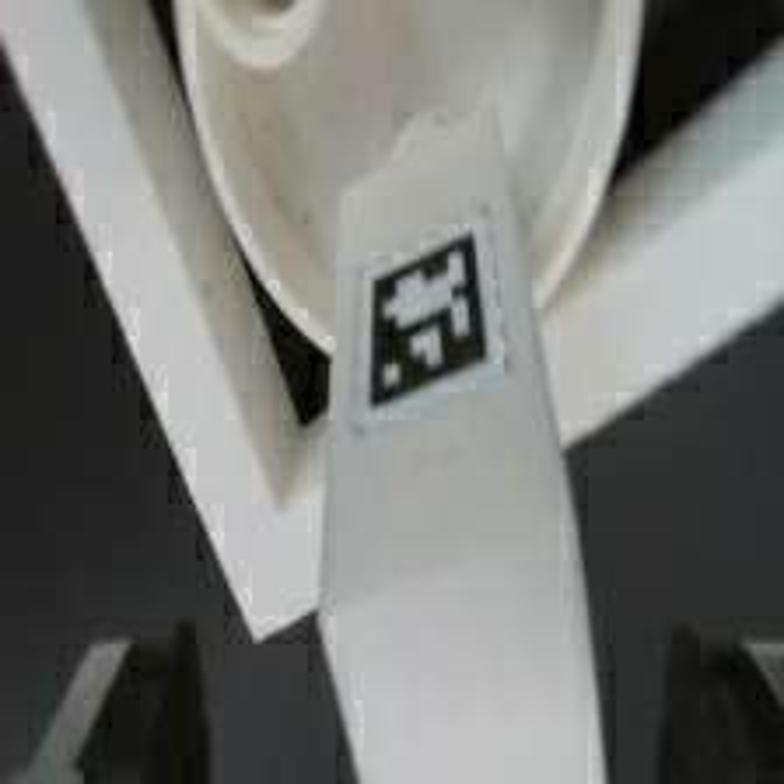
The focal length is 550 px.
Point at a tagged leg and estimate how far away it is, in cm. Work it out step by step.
Location: (435, 386)
Opposite edges: (330, 475), (563, 448)
Size in the image = √((563 − 330)² + (475 − 448)²) = 235 px
Actual size ≈ 3.6 cm
Distance = focal length × actual size / size in the image = 550 × 3.6 / 235 = 8.4 cm
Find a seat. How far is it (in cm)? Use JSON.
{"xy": [316, 106], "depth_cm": 14.8}
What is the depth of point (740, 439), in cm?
17.1
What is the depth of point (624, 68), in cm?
12.0
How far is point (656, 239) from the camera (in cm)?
12.9
